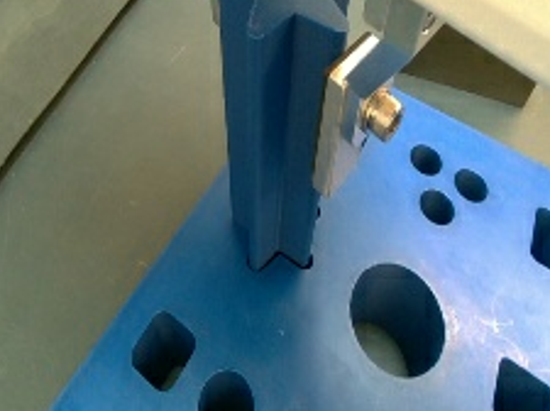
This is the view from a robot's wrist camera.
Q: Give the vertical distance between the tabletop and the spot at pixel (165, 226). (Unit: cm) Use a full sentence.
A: Measured up from the tabletop, the spot at pixel (165, 226) is at 0.0 centimeters.
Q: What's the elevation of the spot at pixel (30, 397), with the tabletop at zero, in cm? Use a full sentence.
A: Relative to the tabletop, the height of the spot at pixel (30, 397) is 0.0 centimeters.
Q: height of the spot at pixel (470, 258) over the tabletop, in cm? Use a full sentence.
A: The spot at pixel (470, 258) is 5.0 centimeters above the tabletop.
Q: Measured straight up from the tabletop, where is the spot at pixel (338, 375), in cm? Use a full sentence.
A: Relative to the tabletop, the height of the spot at pixel (338, 375) is 5.0 centimeters.
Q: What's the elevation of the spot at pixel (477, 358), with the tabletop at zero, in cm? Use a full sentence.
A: Measured up from the tabletop, the spot at pixel (477, 358) is at 5.0 centimeters.
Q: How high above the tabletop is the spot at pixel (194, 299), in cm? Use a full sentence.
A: Measured up from the tabletop, the spot at pixel (194, 299) is at 4.9 centimeters.
